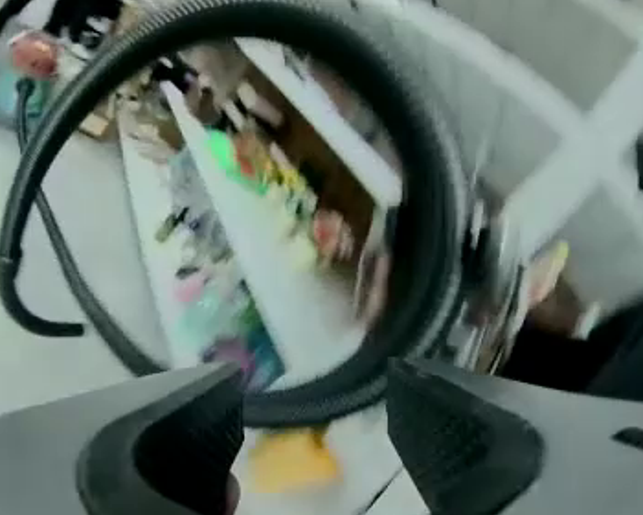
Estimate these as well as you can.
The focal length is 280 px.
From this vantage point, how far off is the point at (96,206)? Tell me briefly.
It's about 1.119 metres away.
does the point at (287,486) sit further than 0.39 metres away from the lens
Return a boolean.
True
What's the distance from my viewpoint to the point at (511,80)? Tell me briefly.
Maybe 0.552 metres.
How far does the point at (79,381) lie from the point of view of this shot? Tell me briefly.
I'd say 0.688 metres.
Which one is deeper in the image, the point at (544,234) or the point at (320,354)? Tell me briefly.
The point at (320,354), by depth.
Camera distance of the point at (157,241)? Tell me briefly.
Roughly 1.130 metres.
